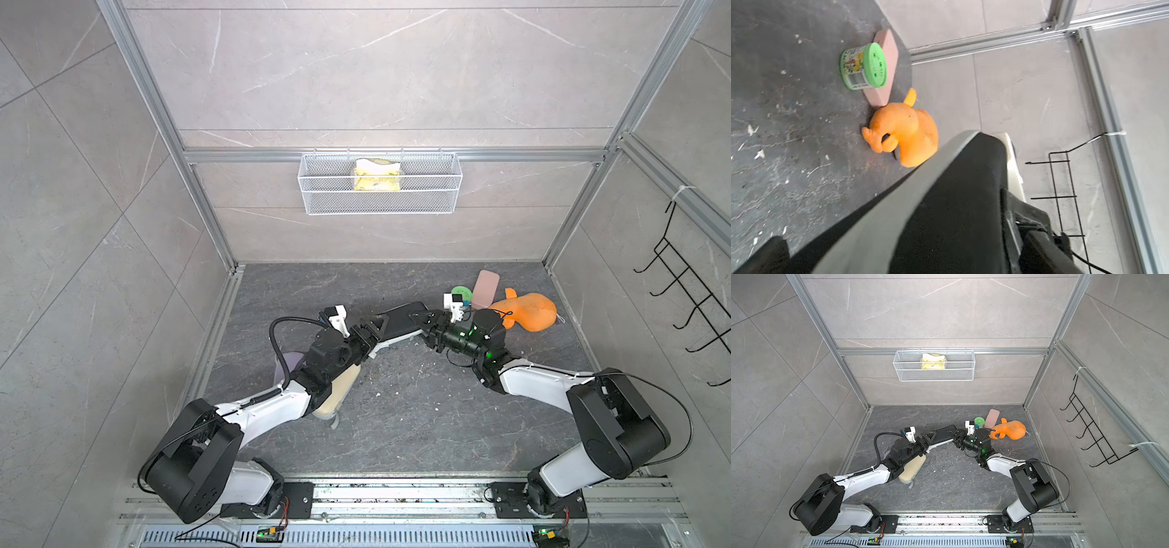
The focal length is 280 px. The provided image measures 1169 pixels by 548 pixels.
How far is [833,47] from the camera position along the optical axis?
1.275 ft

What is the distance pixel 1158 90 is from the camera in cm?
72.4

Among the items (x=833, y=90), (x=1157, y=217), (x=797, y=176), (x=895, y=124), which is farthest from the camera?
(x=1157, y=217)

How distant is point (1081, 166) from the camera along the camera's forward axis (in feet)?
2.40

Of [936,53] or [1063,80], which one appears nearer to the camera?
[1063,80]

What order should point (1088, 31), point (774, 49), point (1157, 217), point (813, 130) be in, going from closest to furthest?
point (774, 49) → point (813, 130) → point (1157, 217) → point (1088, 31)

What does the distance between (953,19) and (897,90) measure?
0.767 ft

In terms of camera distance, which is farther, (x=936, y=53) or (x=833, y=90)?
(x=936, y=53)

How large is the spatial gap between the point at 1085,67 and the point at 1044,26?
14.1 cm

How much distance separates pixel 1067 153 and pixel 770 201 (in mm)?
660

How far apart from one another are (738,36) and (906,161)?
0.40 metres

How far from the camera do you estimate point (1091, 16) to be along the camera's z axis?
74.7cm

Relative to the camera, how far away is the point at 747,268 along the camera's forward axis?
0.07 meters

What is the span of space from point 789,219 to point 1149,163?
0.73 metres

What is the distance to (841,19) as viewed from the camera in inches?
16.40

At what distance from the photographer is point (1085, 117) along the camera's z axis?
2.452 ft

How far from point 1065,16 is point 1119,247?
0.50 m

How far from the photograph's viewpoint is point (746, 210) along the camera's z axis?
9.24 inches

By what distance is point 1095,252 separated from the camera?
2.282 feet

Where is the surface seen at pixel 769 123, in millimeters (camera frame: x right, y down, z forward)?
(-186, -12, 263)

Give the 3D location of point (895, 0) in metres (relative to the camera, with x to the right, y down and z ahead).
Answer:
(-0.129, -0.298, 0.607)

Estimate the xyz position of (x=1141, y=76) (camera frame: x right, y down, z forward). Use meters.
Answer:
(0.448, -0.143, 0.735)

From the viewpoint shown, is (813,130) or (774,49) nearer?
(774,49)
